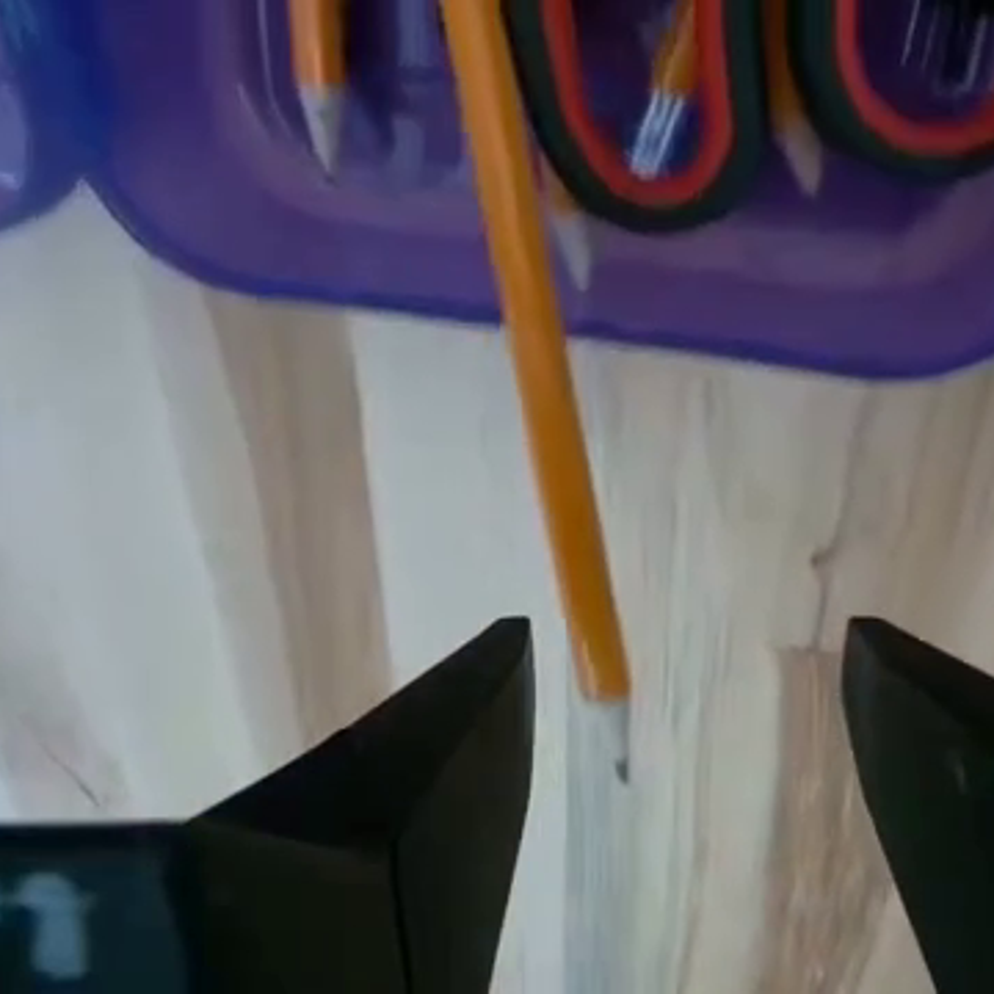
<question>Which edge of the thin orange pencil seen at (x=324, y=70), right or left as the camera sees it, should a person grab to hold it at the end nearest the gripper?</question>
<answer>Right</answer>
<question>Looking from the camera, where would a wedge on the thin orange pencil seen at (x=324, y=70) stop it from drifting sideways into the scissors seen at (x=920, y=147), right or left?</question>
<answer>Right</answer>
